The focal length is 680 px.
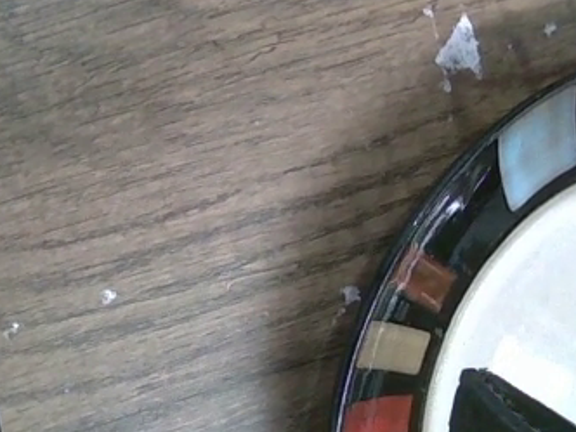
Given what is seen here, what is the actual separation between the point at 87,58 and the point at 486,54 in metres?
0.116

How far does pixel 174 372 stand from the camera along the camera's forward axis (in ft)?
0.613

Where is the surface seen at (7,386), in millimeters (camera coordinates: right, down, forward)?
(-73, 44, 173)

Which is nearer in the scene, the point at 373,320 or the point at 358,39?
the point at 373,320

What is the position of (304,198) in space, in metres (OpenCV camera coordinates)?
(0.004, -0.005, 0.192)

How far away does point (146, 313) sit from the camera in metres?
0.182

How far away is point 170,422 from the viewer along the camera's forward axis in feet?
0.617

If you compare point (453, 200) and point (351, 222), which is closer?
point (453, 200)

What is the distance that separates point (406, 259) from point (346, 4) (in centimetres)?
7.3

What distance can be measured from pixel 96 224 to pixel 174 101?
3.9 cm

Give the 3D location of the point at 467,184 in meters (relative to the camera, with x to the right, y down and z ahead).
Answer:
(0.045, -0.008, 0.176)

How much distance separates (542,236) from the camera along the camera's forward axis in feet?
0.658

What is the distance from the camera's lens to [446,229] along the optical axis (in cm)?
17.8

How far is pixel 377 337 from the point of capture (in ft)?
0.571

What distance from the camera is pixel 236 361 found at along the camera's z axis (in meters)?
0.192

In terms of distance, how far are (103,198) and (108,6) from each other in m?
0.050

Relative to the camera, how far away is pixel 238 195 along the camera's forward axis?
0.612 ft

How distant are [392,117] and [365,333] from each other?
64 millimetres

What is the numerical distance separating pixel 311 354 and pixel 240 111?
0.236ft

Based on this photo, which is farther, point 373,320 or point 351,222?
point 351,222

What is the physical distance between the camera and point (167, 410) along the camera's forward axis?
0.187 metres
